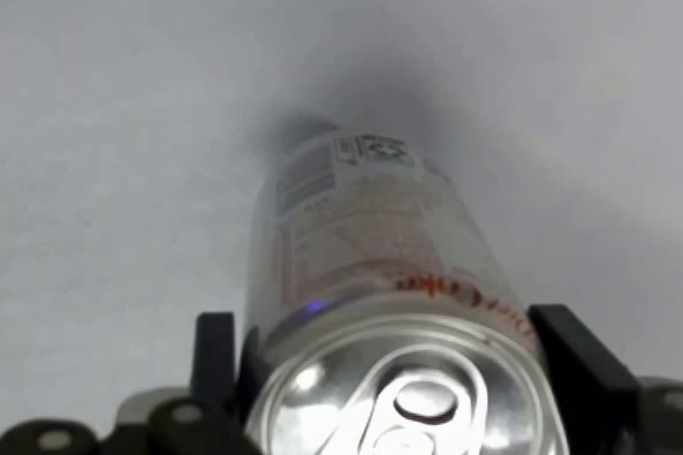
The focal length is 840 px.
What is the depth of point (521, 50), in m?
0.239
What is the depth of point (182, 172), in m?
0.261
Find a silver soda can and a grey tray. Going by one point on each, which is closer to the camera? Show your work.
Silver soda can: at (408, 411), depth ~ 14.1 cm
Grey tray: at (643, 31), depth ~ 23.5 cm
Depths: 14.1 < 23.5
Closer to the camera: silver soda can
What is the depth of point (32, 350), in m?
0.291
